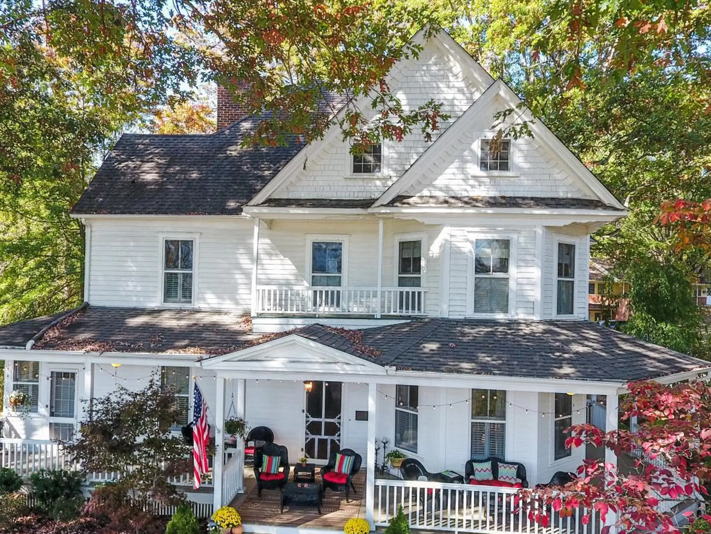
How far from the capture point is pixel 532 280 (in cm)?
1185

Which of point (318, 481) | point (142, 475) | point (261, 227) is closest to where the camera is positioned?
point (142, 475)

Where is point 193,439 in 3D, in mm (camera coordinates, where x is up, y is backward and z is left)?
(-3778, -10497, 3545)

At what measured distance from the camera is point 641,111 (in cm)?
1661

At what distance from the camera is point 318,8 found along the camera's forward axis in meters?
10.4

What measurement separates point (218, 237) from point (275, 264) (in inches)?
74.9

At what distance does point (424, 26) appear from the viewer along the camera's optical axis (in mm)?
11895

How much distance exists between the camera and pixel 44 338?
39.4 ft

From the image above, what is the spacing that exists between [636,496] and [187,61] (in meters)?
12.7

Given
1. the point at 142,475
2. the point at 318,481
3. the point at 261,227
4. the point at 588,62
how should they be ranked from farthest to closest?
the point at 588,62
the point at 261,227
the point at 318,481
the point at 142,475

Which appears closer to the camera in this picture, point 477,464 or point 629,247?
point 477,464

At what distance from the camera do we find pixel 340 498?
35.4ft

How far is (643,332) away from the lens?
1769cm

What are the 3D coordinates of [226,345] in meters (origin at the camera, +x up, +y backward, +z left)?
(-1.92, -11.85, 3.15)

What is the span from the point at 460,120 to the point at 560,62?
10.6 m

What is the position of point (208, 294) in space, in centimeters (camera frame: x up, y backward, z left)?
(-80, -1410, 427)

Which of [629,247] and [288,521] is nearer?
[288,521]

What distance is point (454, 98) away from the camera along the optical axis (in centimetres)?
1387

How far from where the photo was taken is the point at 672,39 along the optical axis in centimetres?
862

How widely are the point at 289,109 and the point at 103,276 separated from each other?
824 cm

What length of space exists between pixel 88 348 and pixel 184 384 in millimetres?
2861

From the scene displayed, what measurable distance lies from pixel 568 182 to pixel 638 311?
896 cm
